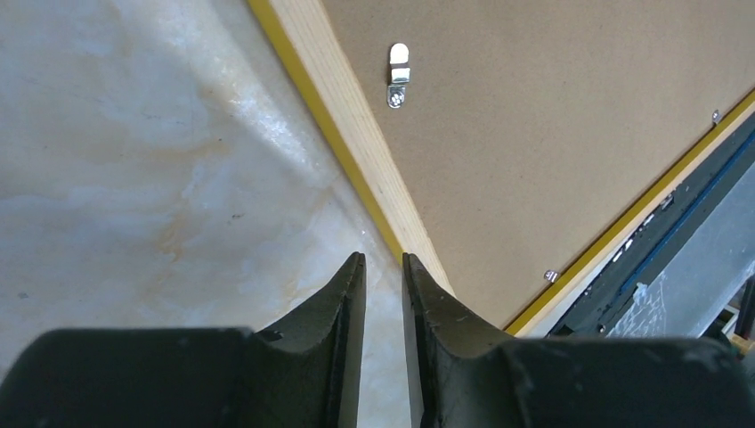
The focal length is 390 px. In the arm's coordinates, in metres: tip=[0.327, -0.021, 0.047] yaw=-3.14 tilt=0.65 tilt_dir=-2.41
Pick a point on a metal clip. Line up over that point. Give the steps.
Metal clip: at (400, 51)
Where the gripper would land: (344, 225)
Gap right in the picture ≈ 0.020 m
Gap up in the picture ≈ 0.074 m
Picture right, in the arm's axes = (cos(yaw), sin(yaw)) = (cos(-3.14), sin(-3.14)) = (-1.000, -0.002)
Picture up, in the arm's axes = (-sin(yaw), cos(yaw)) = (0.002, -1.000)
Move = gap right × picture right + gap up × picture up = 0.020 × (-1.000, -0.002) + 0.074 × (0.002, -1.000) = (-0.020, -0.074) m
Target = tip + move = (0.327, -0.021) + (-0.020, -0.074) = (0.307, -0.095) m
Distance to move = √((-0.020)² + (-0.074)²) = 0.077 m
Already lined up (within 0.02 m)? 0.077 ≥ 0.02, so no
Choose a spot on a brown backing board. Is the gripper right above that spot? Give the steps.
Brown backing board: at (567, 93)
Where the gripper would land: (344, 225)
Gap right in the picture ≈ 0.133 m
Gap up in the picture ≈ 0.051 m
Picture right, in the arm's axes = (cos(yaw), sin(yaw)) = (cos(-3.14), sin(-3.14)) = (-1.000, -0.002)
Picture up, in the arm's axes = (-sin(yaw), cos(yaw)) = (0.002, -1.000)
Move = gap right × picture right + gap up × picture up = 0.133 × (-1.000, -0.002) + 0.051 × (0.002, -1.000) = (-0.133, -0.051) m
Target = tip + move = (0.327, -0.021) + (-0.133, -0.051) = (0.194, -0.072) m
Distance to move = √((-0.133)² + (-0.051)²) = 0.142 m
Lined up (within 0.02 m)? 0.142 ≥ 0.02, so no
